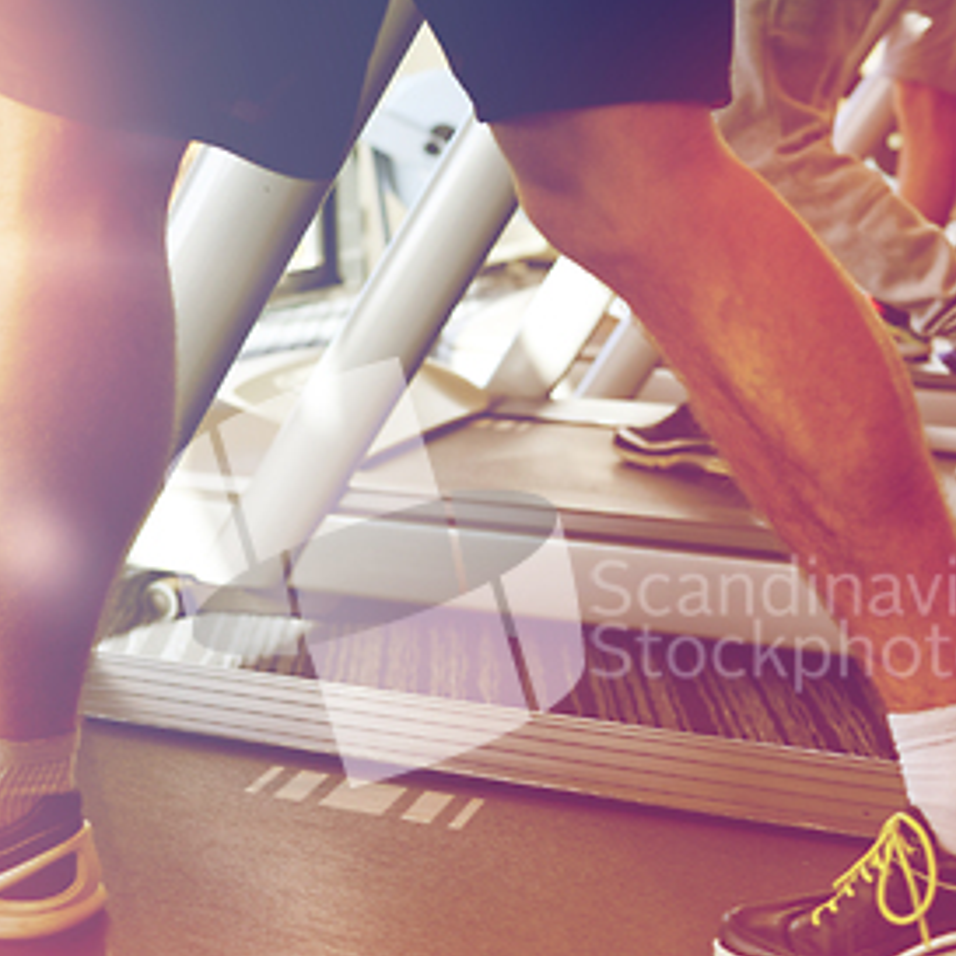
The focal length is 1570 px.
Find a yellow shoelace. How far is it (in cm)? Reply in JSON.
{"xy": [880, 873], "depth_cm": 104.4}
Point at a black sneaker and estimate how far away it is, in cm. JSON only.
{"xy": [950, 915], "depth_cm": 101.5}
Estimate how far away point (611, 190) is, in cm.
91.6
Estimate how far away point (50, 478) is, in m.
1.052
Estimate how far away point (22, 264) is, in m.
1.034
